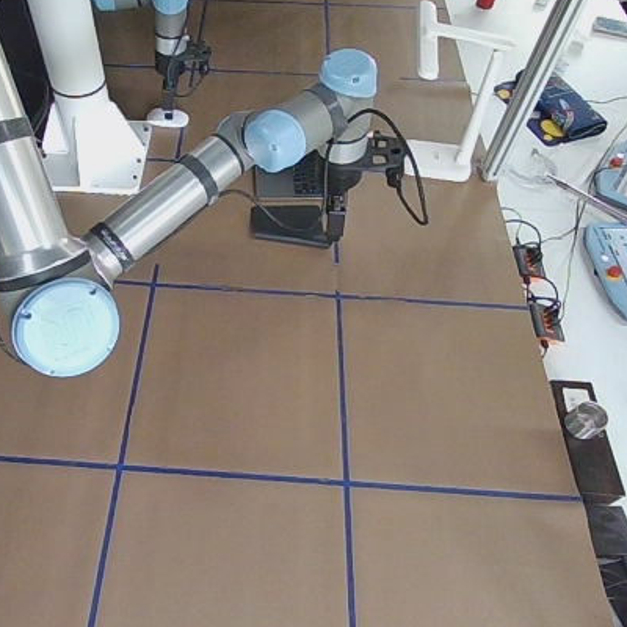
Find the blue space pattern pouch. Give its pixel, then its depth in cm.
(560, 115), 171.5 cm
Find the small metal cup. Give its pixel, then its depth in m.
(587, 419), 1.082 m
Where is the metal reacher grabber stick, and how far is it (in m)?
(540, 168), 1.618 m
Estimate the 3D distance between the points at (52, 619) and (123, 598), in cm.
10.9
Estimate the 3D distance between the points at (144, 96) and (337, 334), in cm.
91.7
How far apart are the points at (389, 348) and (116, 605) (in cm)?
67.9
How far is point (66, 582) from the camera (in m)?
0.916
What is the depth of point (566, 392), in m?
1.144
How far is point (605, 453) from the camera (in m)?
1.076
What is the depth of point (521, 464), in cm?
102.9
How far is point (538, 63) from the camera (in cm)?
118.7
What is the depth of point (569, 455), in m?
1.045
